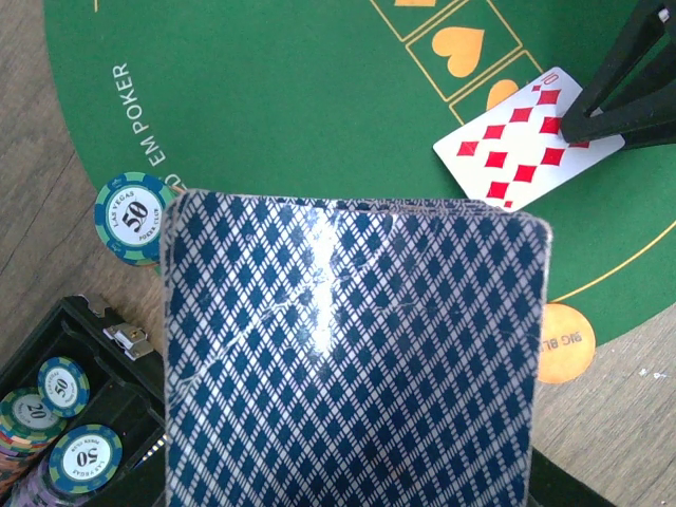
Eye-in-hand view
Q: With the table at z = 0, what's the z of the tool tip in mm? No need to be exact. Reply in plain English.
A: The tips are 168 mm up.
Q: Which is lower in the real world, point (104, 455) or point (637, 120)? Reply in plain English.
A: It's point (104, 455).
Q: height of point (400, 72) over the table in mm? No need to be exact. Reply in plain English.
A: Its height is 0 mm.
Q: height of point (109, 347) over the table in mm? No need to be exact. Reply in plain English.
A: Its height is 34 mm.
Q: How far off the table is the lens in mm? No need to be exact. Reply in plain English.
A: It's 261 mm up.
